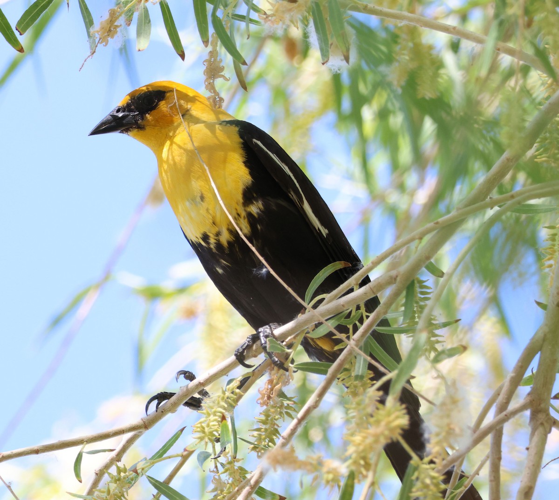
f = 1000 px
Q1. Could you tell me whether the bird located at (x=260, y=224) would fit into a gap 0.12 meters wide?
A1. Yep

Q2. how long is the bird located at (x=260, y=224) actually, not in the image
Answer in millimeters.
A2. 225 millimeters

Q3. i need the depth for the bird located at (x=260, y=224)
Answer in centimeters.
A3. 41.9 centimeters

